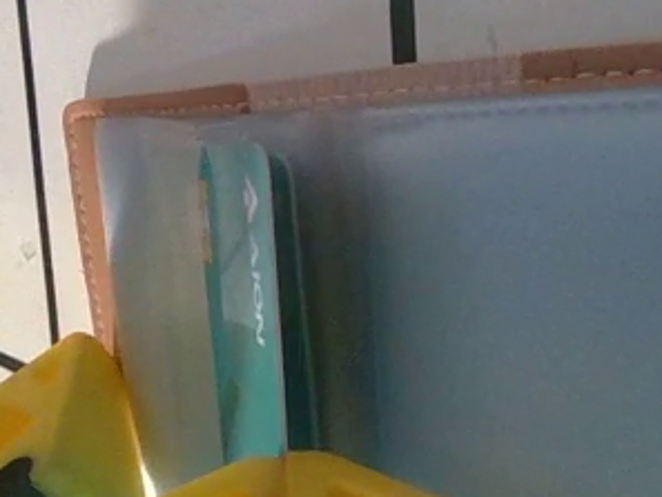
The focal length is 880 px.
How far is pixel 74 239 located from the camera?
179mm

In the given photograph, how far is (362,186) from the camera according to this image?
118 mm

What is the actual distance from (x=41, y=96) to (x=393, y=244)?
0.097m

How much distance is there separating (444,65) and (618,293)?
3.4 cm

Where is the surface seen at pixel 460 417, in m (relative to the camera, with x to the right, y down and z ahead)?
(0.016, 0.021, 0.113)

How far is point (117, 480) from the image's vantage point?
0.148 metres

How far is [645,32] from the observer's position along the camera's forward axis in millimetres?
91

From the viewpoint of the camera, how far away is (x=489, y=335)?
0.107 metres

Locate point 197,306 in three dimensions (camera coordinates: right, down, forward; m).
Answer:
(-0.021, 0.009, 0.139)

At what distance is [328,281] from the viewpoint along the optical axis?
125 millimetres

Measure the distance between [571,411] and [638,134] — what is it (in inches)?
1.25

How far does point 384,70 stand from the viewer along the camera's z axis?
0.115m

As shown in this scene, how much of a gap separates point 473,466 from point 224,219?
0.048 metres

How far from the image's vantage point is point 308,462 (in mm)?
88

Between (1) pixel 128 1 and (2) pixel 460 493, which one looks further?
(1) pixel 128 1

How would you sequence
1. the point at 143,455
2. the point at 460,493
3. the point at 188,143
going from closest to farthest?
1. the point at 460,493
2. the point at 188,143
3. the point at 143,455

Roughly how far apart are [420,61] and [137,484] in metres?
0.092

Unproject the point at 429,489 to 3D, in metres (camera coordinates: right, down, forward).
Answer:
(0.013, 0.031, 0.119)

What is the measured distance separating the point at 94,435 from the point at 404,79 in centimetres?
7.9

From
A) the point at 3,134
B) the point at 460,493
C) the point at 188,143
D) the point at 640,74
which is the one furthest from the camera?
the point at 3,134

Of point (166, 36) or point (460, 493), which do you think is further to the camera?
point (166, 36)

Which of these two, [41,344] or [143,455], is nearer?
[143,455]

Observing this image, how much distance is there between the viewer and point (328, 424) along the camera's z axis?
131mm
